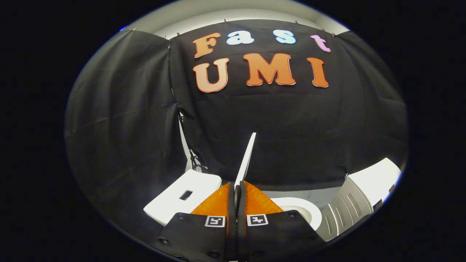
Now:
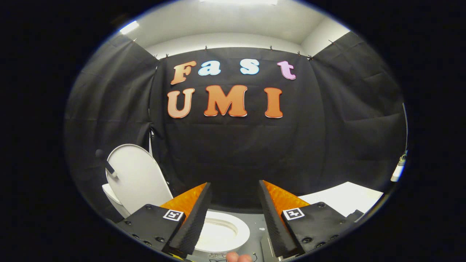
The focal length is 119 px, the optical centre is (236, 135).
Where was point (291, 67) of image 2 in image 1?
[323, 41]
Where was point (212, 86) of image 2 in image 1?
[249, 54]
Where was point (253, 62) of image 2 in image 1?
[286, 32]
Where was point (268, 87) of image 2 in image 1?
[310, 57]
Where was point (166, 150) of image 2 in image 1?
[203, 131]
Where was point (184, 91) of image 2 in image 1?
[215, 62]
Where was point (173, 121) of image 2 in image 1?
[206, 97]
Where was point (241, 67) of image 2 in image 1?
[276, 36]
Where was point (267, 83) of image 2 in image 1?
[307, 53]
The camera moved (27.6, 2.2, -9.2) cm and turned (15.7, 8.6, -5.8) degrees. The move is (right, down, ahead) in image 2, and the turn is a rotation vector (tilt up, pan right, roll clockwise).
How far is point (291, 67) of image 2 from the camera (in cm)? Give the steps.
Match in image 1: (323, 41)
Lens distortion: too large to triangulate
Depth: about 98.4 cm
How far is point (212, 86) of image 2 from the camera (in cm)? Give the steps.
Match in image 1: (249, 54)
Lens distortion: too large to triangulate
Depth: about 103.8 cm
